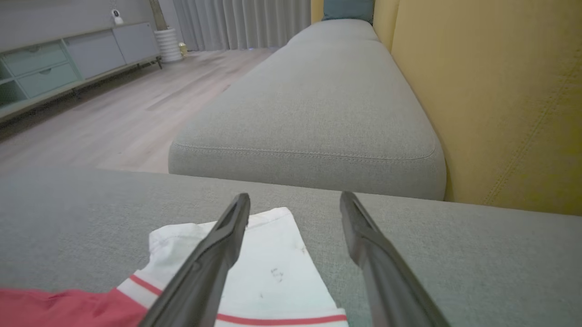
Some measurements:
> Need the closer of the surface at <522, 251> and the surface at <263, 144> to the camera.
Measured from the camera, the closer of the surface at <522, 251> and the surface at <263, 144> is the surface at <522, 251>.
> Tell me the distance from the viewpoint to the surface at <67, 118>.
The estimated depth of the surface at <67, 118> from the camera is 157.7 cm.
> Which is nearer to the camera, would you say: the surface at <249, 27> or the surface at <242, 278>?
Between the surface at <249, 27> and the surface at <242, 278>, the lens is nearest to the surface at <242, 278>.
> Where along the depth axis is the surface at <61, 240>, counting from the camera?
From the viewpoint of this photo, the surface at <61, 240> is 21.6 cm away.
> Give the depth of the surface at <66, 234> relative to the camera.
The depth at the surface at <66, 234> is 22.2 cm.
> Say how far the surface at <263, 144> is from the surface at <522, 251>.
Going straight from the surface at <263, 144> to the surface at <522, 251> covers 36.2 cm.
